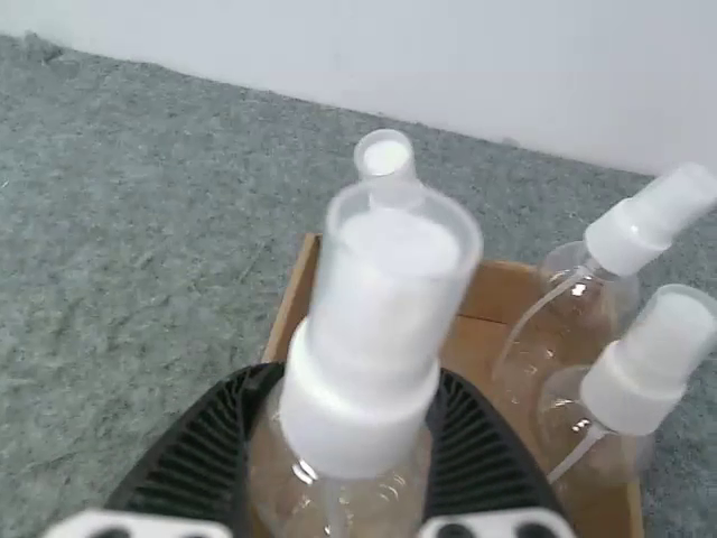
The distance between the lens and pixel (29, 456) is 9 in.
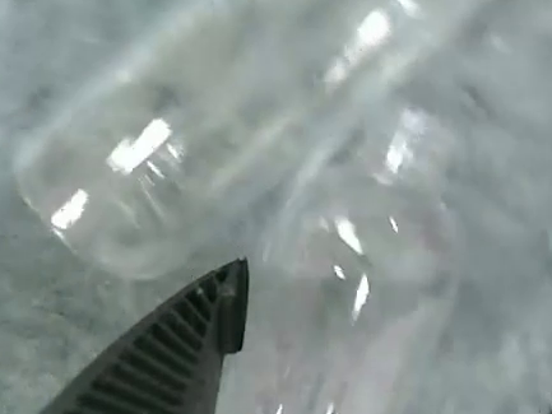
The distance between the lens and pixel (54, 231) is 6 in.
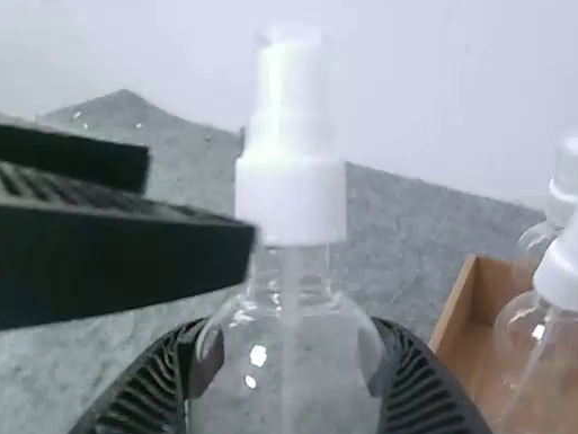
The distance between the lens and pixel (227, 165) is 20 in.
